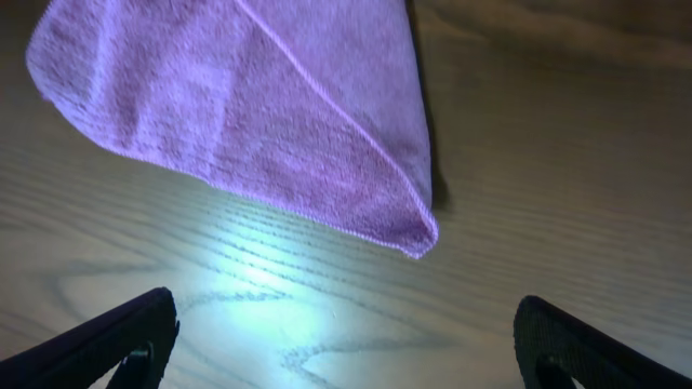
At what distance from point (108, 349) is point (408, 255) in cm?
17.1

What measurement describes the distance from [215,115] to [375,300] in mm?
153

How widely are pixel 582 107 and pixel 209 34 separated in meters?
0.21

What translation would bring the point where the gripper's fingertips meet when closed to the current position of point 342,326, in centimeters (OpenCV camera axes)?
(0.0, 5.3, 13.6)

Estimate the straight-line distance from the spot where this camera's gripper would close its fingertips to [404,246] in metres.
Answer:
0.11

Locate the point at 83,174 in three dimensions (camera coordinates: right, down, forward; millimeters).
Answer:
(-178, -13, 239)

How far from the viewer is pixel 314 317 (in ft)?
0.76

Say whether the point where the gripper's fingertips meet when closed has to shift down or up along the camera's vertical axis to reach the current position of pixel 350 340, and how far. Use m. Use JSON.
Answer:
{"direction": "down", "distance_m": 0.063}

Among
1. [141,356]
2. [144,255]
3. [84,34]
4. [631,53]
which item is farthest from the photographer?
[144,255]

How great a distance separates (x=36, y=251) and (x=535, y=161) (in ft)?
1.13

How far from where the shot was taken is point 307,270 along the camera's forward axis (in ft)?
0.75

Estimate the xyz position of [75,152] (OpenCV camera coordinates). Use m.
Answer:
(-0.183, -0.028, 0.238)

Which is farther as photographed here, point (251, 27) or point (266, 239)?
point (266, 239)

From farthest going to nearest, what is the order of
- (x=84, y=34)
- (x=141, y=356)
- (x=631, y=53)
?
(x=84, y=34)
(x=631, y=53)
(x=141, y=356)

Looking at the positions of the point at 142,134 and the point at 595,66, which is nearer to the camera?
the point at 595,66

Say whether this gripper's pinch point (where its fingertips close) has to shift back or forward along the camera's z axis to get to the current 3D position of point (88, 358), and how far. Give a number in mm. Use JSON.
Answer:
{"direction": "back", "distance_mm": 30}

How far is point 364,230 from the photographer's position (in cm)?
20.9

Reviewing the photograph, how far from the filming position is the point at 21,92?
0.24 meters

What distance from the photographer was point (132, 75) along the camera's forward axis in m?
0.21

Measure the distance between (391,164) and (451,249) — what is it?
67 millimetres

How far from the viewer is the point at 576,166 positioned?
195 mm

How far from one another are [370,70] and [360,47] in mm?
14

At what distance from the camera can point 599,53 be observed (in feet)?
0.61

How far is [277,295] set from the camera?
9.21 inches

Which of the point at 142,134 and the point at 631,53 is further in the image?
the point at 142,134

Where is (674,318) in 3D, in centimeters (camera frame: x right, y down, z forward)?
(19.0, 7.2, 20.0)

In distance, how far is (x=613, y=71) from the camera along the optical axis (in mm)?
186
